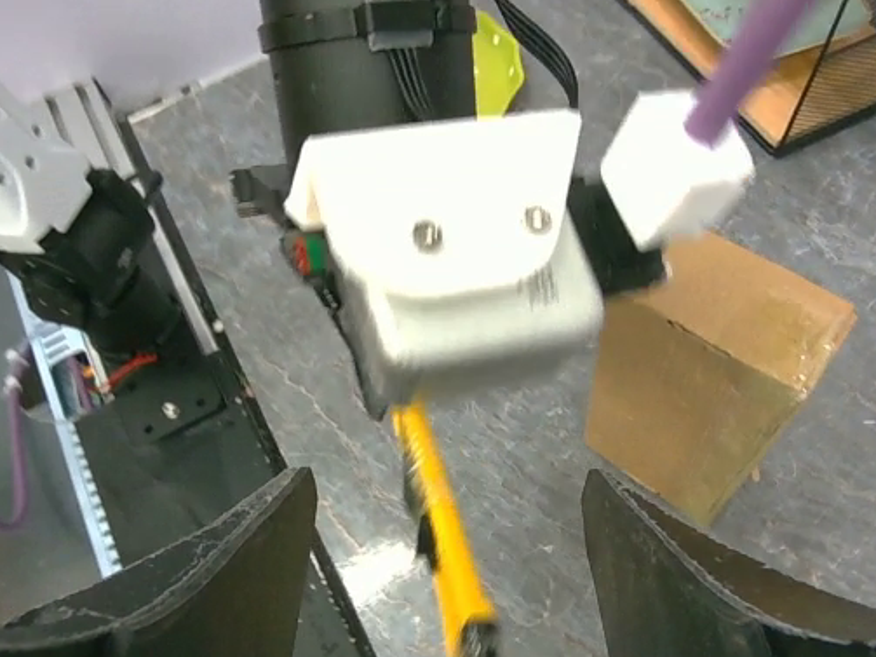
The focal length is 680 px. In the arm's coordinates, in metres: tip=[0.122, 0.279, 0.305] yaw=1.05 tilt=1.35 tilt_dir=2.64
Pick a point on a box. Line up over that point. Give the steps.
Box: at (713, 356)
Spot straight below the gripper: (448, 483)
Error right in the picture ≈ 0.103 m
Error up in the picture ≈ 0.096 m
Picture right, in the arm's axes = (cos(yaw), sin(yaw)) = (cos(1.05), sin(1.05)) = (0.498, 0.867)
Picture up, in the arm's axes = (-sin(yaw), cos(yaw)) = (-0.867, 0.498)
Move = error right · picture right + error up · picture up = 0.103 · (0.498, 0.867) + 0.096 · (-0.867, 0.498) = (-0.032, 0.137) m
Target = tip + move = (0.122, 0.279) + (-0.032, 0.137) = (0.090, 0.416) m
Length of the move = √((-0.032)² + 0.137²) = 0.141 m
Lined up before moving (within 0.02 m)? 0.141 ≥ 0.02, so no
